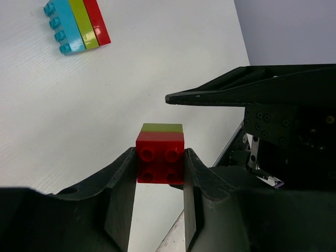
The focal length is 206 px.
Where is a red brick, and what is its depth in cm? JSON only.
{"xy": [160, 157], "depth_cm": 13.3}
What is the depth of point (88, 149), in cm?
32.6
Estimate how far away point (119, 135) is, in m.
0.360
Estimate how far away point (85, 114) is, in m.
0.315
